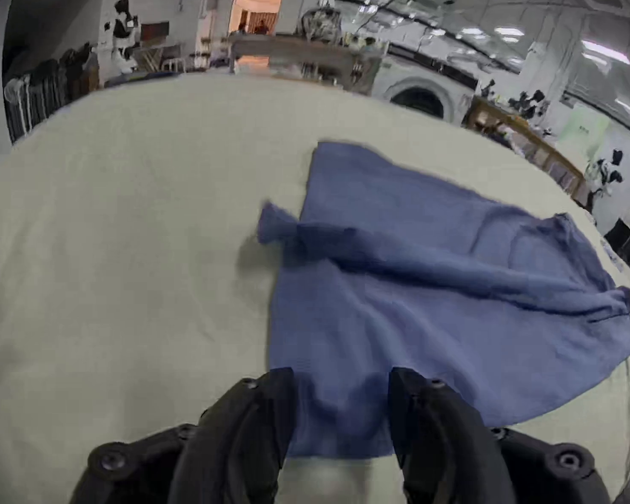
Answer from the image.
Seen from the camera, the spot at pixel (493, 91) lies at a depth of 164.7 inches.
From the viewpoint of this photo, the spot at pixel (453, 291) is 6.6 inches away.
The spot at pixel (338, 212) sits 8.1 inches from the camera.
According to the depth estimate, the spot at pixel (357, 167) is 10.0 inches from the camera.
